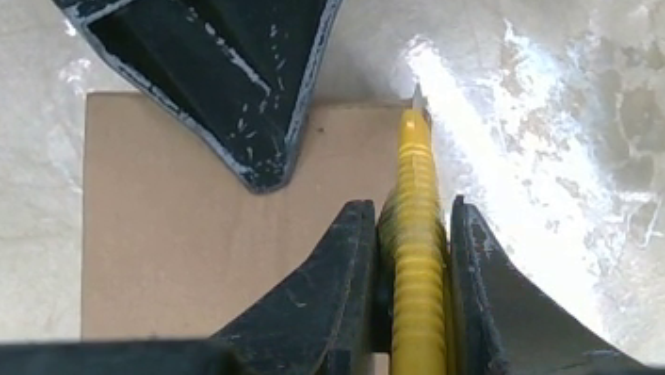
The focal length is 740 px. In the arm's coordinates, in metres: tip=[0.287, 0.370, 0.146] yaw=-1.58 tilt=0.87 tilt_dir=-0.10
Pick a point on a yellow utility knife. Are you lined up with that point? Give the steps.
Yellow utility knife: pixel (419, 232)
Going straight down, the gripper lands at: (412, 219)
Offset right in the picture: about -0.001 m
Offset up in the picture: about 0.000 m
Picture right, in the arm's axes = (cos(yaw), sin(yaw)) = (cos(-1.58), sin(-1.58)) = (-0.009, -1.000)
Picture up, in the arm's axes = (-sin(yaw), cos(yaw)) = (1.000, -0.009)
Move = offset right * picture right + offset up * picture up = -0.001 * (-0.009, -1.000) + 0.000 * (1.000, -0.009) = (0.000, 0.001) m
Goal = tip + move = (0.287, 0.370) + (0.000, 0.001) = (0.287, 0.371) m
Distance to move = sqrt(0.000^2 + 0.001^2) = 0.001 m
Lined up (within 0.02 m)? 0.001 < 0.02, so yes
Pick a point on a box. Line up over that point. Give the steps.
Box: pixel (179, 223)
Going straight down, the gripper lands at: (412, 219)
Offset right in the picture: about -0.061 m
Offset up in the picture: about -0.011 m
Picture right, in the arm's axes = (cos(yaw), sin(yaw)) = (cos(-1.58), sin(-1.58)) = (-0.009, -1.000)
Picture up, in the arm's axes = (-sin(yaw), cos(yaw)) = (1.000, -0.009)
Move = offset right * picture right + offset up * picture up = -0.061 * (-0.009, -1.000) + (-0.011) * (1.000, -0.009) = (-0.010, 0.061) m
Goal = tip + move = (0.287, 0.370) + (-0.010, 0.061) = (0.277, 0.431) m
Distance to move = sqrt((-0.010)^2 + 0.061^2) = 0.062 m
Lined up to begin with (within 0.02 m)? 0.062 >= 0.02, so no
